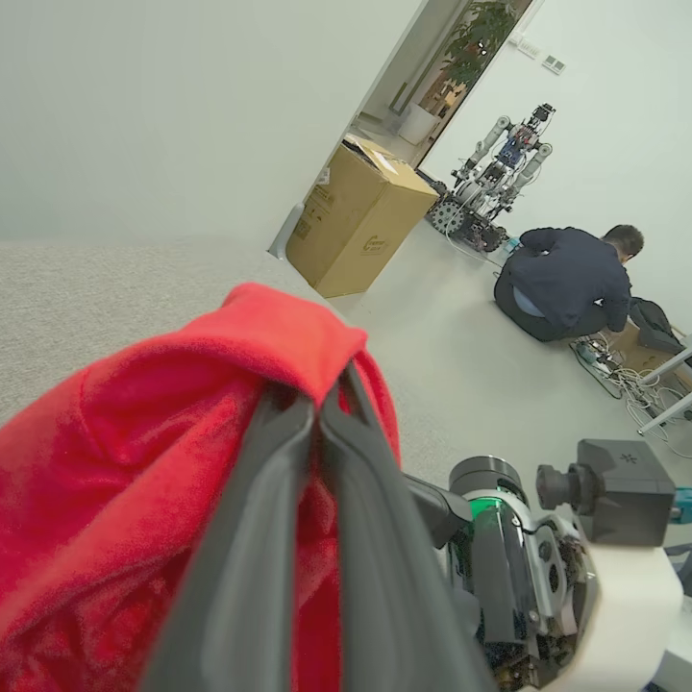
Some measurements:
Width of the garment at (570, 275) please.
19.8 in
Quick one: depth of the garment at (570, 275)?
79.2 in
